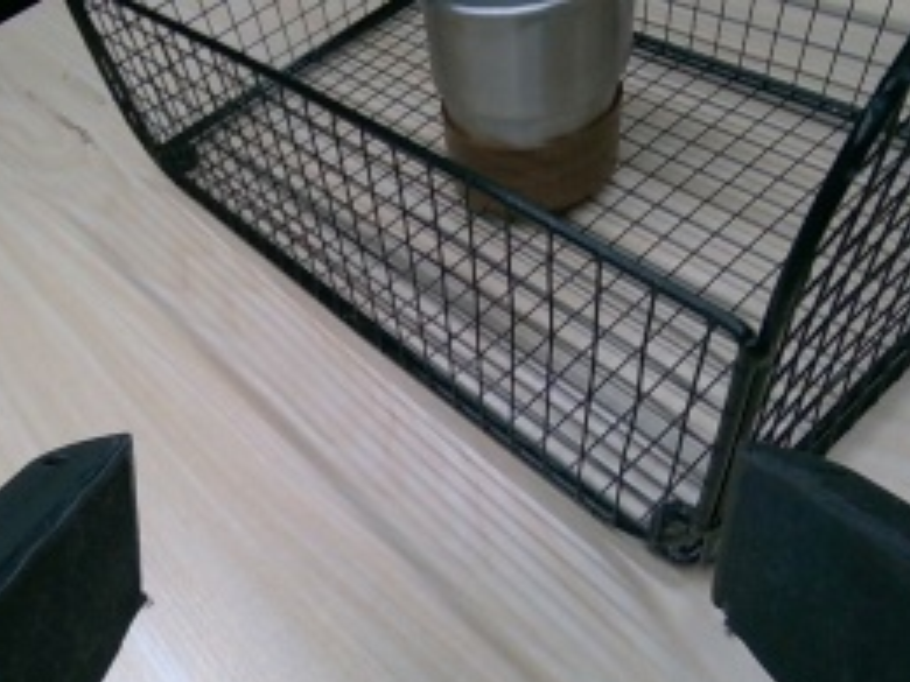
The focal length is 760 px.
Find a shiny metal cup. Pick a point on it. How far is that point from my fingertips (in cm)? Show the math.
Where the fingertips would meet: pixel (411, 477), depth ≈ 11.2 cm
Shiny metal cup: pixel (530, 57), depth ≈ 24.5 cm
Forward = object depth - fingertip depth = 24.5 - 11.2 = 13.3 cm
Right of the fingertips ≈ 4.9 cm
Down from the fingertips ≈ -12.6 cm
Straight-line distance = √(forward² + right² + down²) = √(13.3² + 4.9² + (-12.6)²) = 19.0 cm
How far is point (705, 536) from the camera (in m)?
0.21
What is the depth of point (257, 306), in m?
0.32
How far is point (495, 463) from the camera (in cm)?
25.0
